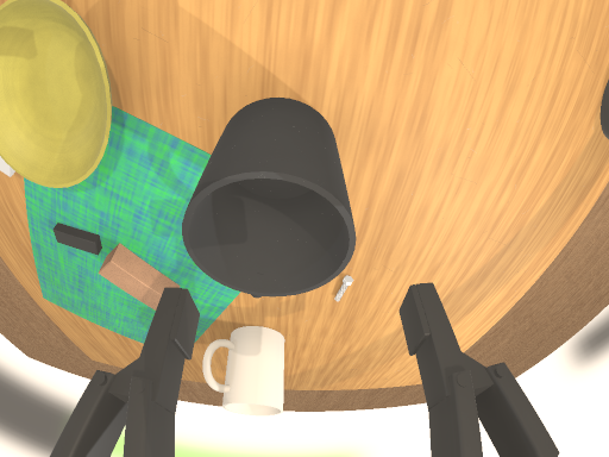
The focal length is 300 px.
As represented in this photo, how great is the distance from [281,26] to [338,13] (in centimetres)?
3.3

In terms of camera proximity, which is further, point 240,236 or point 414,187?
point 414,187

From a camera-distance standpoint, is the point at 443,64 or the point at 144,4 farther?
the point at 443,64

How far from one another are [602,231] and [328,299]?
2.45 metres

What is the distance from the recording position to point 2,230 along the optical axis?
9.55 inches

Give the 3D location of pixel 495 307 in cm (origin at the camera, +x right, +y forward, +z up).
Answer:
(27.7, 36.0, -11.5)

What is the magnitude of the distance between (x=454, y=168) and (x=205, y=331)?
14.06 inches

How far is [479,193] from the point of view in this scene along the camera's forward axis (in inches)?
8.79

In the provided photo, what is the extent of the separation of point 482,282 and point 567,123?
211mm

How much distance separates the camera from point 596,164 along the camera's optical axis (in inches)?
7.63

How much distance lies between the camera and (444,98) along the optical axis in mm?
170

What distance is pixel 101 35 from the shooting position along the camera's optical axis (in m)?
0.13

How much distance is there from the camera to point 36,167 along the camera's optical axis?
0.17 m

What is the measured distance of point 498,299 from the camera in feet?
1.13

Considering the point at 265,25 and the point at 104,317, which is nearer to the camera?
the point at 265,25

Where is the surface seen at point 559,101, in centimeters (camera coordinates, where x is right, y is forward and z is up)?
(20.2, 15.9, 10.0)

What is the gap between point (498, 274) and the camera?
304 millimetres

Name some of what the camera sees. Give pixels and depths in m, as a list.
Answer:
- mug [271,214]: 0.207 m
- block [77,238]: 0.236 m
- box [135,276]: 0.256 m
- bowl [51,93]: 0.146 m
- bolt [346,282]: 0.285 m
